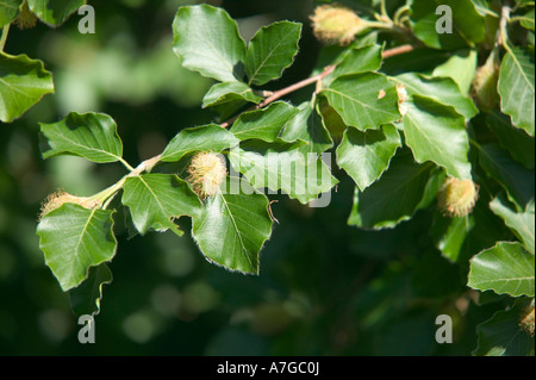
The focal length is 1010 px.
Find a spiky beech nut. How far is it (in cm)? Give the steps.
Location: (67, 199)
Edges: (41, 205), (100, 200)
Apparent size = √((100 − 41)² + (205 − 200)²) = 59 px
Physical size ≈ 3.2 cm
Distance from the camera = focal length × physical size ÷ apparent size = 1010 × 3.2 ÷ 59 = 54.8 cm
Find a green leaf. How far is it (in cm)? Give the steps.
Location: (282, 168)
Edges: (230, 153), (335, 184)
Apparent size = √((335 − 230)² + (184 − 153)²) = 109 px
Physical size ≈ 5.9 cm
Distance from the camera = focal length × physical size ÷ apparent size = 1010 × 5.9 ÷ 109 = 54.7 cm
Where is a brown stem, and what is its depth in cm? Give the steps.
Location: (312, 81)
Edges: (222, 124), (412, 45)
Apparent size = √((412 − 222)² + (124 − 45)²) = 206 px
Physical size ≈ 12.7 cm
Distance from the camera = focal length × physical size ÷ apparent size = 1010 × 12.7 ÷ 206 = 62.3 cm
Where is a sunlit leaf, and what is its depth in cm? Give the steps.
Location: (234, 229)
Edges: (231, 269), (238, 184)
Apparent size = √((238 − 231)² + (269 − 184)²) = 85 px
Physical size ≈ 4.6 cm
Distance from the camera = focal length × physical size ÷ apparent size = 1010 × 4.6 ÷ 85 = 54.7 cm
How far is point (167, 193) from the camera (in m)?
0.523
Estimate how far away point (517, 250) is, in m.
0.596
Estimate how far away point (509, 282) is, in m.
0.586
